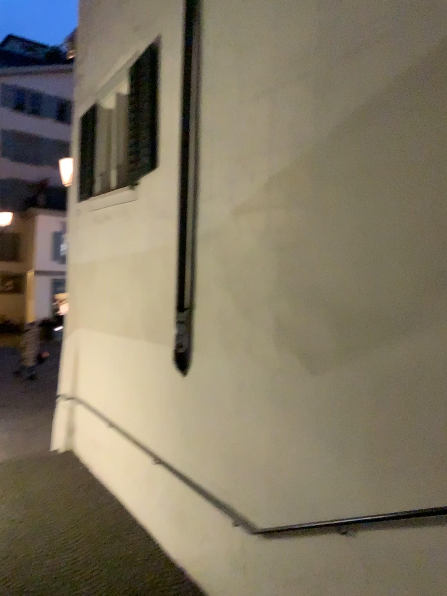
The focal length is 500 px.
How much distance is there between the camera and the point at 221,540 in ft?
13.2

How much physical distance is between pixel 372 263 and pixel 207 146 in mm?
2211

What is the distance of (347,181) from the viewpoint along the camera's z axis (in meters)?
2.85

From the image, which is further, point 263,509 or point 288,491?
point 263,509

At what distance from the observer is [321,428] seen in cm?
304

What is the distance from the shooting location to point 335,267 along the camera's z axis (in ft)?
9.71

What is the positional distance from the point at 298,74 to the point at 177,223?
6.74 ft

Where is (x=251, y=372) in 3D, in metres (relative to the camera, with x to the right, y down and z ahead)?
(0.22, 0.61, 3.71)

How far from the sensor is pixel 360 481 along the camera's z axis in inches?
108

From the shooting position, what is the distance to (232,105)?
13.0 feet

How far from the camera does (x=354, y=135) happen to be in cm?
280

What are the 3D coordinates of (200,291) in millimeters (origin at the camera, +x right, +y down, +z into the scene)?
(-201, -4, 4469)

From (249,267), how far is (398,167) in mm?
1485

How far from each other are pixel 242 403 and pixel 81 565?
2232 millimetres

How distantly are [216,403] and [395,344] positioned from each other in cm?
197

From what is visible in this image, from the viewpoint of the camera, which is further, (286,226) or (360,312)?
(286,226)

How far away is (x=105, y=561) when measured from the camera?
453 cm

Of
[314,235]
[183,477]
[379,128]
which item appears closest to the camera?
[379,128]

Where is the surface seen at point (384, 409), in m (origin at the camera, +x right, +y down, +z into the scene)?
(0.85, 0.62, 2.61)

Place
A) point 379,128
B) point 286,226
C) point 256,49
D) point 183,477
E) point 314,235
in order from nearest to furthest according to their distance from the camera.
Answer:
1. point 379,128
2. point 314,235
3. point 286,226
4. point 256,49
5. point 183,477

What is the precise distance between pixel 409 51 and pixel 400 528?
7.81 ft

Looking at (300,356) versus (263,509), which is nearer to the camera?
(300,356)

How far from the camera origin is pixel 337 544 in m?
2.86
